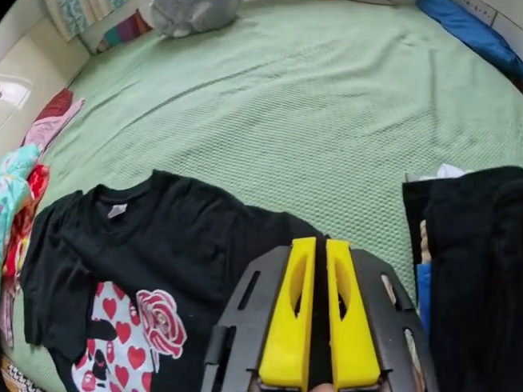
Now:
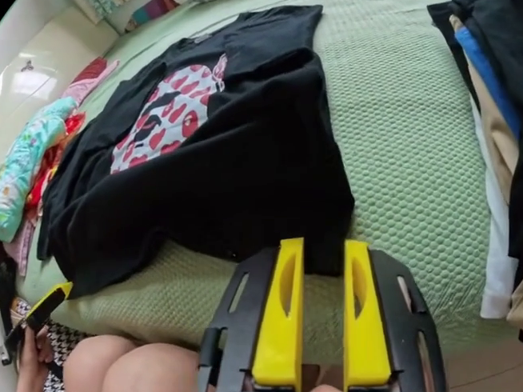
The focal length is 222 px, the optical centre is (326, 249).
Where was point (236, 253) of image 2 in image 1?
out of view
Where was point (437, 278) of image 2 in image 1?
out of view
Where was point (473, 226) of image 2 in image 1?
out of view
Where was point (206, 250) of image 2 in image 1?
out of view
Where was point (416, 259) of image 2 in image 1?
out of view
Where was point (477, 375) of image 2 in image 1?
out of view
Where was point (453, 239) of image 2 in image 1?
out of view
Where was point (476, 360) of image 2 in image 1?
out of view
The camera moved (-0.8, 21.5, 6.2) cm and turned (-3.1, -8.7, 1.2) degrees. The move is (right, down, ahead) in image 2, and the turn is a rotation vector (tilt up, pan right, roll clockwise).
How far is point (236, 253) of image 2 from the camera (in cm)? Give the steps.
Match in image 1: out of view, so can't triangulate
Depth by eye ≈ 18.2 cm
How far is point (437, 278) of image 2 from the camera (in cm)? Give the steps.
Match in image 1: out of view, so can't triangulate
Depth by eye ≈ 16.4 cm
